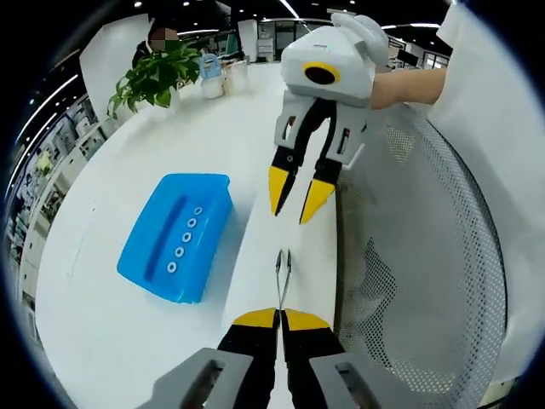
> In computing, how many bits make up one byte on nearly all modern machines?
Eight bits
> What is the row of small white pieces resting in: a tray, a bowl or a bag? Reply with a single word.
Tray
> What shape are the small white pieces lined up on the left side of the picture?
They are small round rings with a hole in the middle.
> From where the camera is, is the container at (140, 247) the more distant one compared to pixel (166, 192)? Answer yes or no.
no
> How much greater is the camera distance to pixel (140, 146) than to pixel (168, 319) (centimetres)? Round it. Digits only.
24
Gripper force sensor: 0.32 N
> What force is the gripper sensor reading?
0.32 N
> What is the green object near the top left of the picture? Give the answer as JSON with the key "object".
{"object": "plant"}
